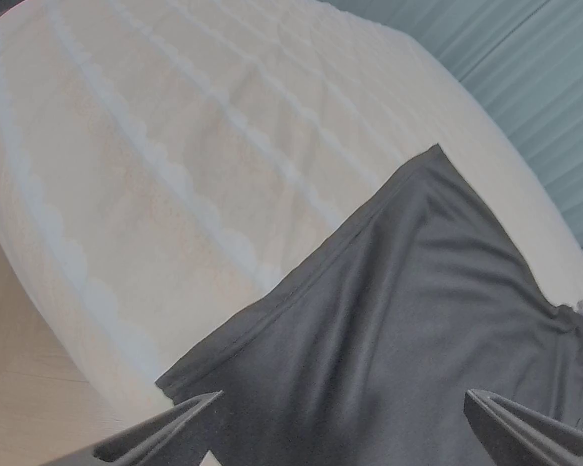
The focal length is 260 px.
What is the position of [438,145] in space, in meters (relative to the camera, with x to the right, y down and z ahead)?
(0.208, -0.135, 0.335)

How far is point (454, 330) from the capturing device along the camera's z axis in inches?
7.12

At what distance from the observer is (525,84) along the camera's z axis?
3.013 feet

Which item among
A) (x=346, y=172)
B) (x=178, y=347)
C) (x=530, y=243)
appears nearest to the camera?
(x=178, y=347)

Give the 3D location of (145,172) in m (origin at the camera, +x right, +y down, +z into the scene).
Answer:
(-0.090, -0.038, 0.153)

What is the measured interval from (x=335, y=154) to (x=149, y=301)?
19.0 centimetres

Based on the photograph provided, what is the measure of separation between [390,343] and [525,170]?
107.8 centimetres

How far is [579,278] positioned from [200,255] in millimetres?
1085

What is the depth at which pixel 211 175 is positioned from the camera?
0.171m

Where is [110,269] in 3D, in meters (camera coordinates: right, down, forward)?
(-0.093, 0.015, 0.121)

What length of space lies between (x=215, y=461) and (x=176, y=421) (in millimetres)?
54

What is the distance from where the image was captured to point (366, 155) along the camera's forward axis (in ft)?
0.838

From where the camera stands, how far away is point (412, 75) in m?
0.536

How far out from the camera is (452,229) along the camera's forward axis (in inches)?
9.75

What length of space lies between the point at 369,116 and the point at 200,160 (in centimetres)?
22.1

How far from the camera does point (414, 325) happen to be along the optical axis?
166 mm

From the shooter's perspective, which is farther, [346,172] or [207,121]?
[346,172]

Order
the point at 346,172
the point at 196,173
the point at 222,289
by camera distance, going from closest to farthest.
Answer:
the point at 222,289, the point at 196,173, the point at 346,172

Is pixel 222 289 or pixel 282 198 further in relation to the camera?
pixel 282 198

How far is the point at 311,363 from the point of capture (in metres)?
0.128

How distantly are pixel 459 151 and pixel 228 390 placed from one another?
495mm

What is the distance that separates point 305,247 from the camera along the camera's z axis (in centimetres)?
17.2

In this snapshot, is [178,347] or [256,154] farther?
[256,154]
